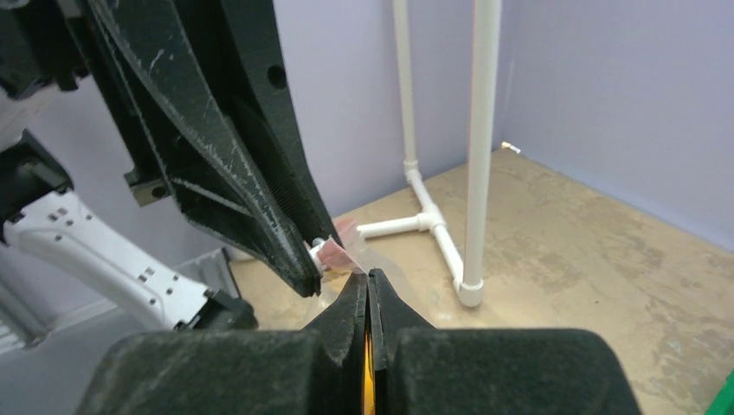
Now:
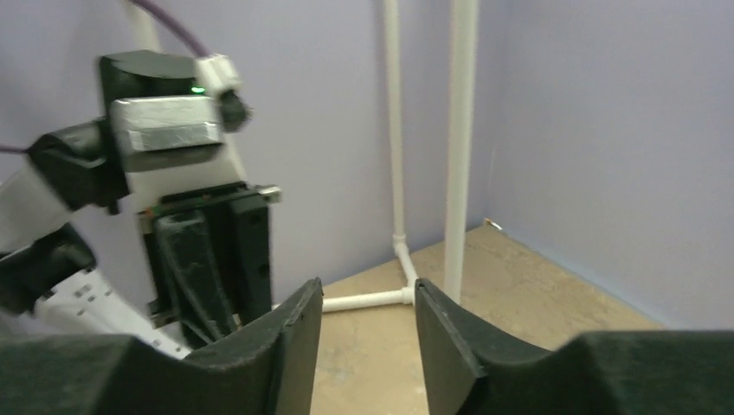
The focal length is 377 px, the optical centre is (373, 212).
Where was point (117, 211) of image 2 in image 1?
[58, 86]
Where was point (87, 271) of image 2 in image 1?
[62, 193]
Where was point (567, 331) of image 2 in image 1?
[598, 249]
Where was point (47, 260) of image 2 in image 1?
[10, 180]
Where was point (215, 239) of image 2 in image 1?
moved
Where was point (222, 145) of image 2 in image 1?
moved
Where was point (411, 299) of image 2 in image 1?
[428, 226]
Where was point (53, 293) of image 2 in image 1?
[22, 216]
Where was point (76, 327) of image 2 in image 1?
[58, 255]
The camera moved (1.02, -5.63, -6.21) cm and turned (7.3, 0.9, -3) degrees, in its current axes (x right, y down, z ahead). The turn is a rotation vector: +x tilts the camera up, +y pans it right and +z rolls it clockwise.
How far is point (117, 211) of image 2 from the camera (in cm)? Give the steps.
Same point in image 1: (58, 86)
Lens distortion: small
Corrected for the turn = (58, 86) rotated by (-7.3, -0.9, 3) degrees = (65, 120)
Parallax in y = 120 - 211 = -91 px
Pixels from centre = 120 - 212 = -92 px
Depth = (focal length * move down - pixels from centre * move ahead) / parallax = (377 * (-5.63) - (-92) * (-6.21)) / (-91) = (-2122.51 - 571.32) / (-91) = -2693.83 / (-91) = 29.6 cm
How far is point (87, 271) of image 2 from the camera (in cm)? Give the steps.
Same point in image 1: (62, 193)
Lens distortion: small
Corrected for the turn = (62, 193) rotated by (-7.3, -0.9, 3) degrees = (52, 225)
Parallax in y = 225 - 271 = -46 px
Pixels from centre = 225 - 212 = 13 px
Depth = (focal length * move down - pixels from centre * move ahead) / parallax = (377 * (-5.63) - 13 * (-6.21)) / (-46) = (-2122.51 - (-80.73)) / (-46) = -2041.78 / (-46) = 44.4 cm
